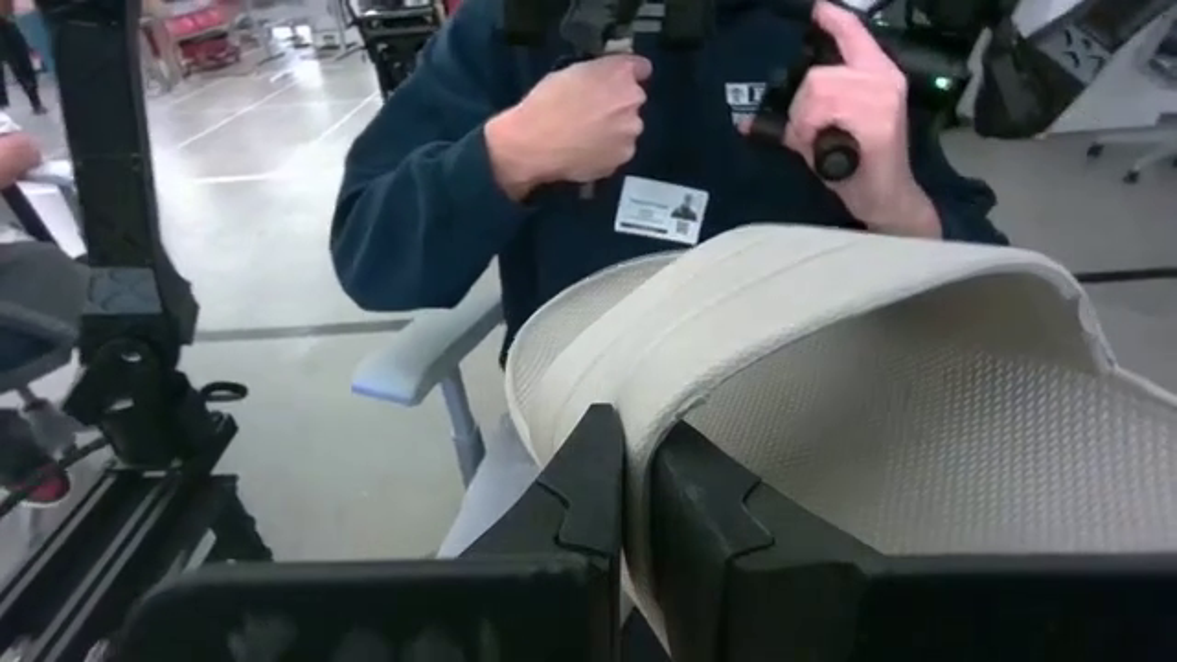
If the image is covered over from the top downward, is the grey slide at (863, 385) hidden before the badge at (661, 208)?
no
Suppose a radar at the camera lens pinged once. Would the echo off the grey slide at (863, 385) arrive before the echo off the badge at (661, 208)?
yes
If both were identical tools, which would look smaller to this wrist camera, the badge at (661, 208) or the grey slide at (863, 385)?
the badge
